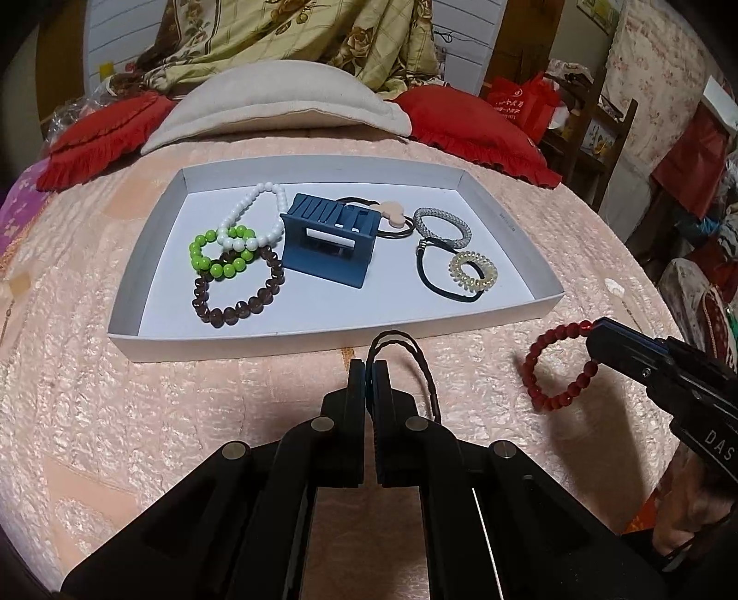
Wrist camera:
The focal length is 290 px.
In the image, is the white tray near (155, 323) down or up with respect to the cream pillow near (265, 94)?
Answer:
Down
If the white tray near (155, 323) were picked up and set down at the blue rack near (321, 255), which way would it have moved across the image: left or right?
Answer:
Right
In this photo, which way must the cream pillow near (265, 94) travel vertically to reach the blue rack near (321, 255): up or down?
Answer:
Down
Compared with the cream pillow near (265, 94), is the blue rack near (321, 255) closer to the camera or farther from it?
Answer:
Closer
compared to the white tray near (155, 323), is the cream pillow near (265, 94) closer to or farther from the camera?
Answer:
Farther
Do you think the blue rack near (321, 255) is too wide for the gripper fingers if they open to 13cm?
Answer:
Nope
